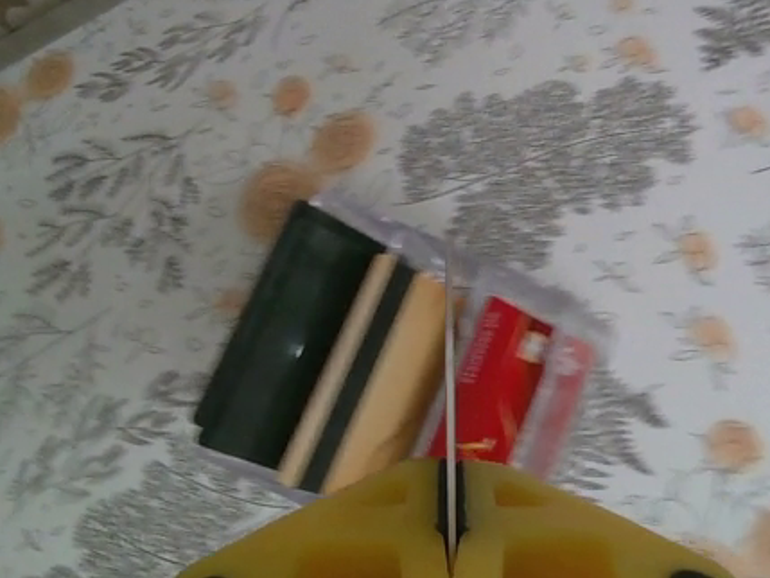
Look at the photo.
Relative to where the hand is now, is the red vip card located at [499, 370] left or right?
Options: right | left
right
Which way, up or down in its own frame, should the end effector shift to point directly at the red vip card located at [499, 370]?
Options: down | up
down
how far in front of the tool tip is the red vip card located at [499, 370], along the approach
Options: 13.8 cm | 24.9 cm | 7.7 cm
13.8 cm
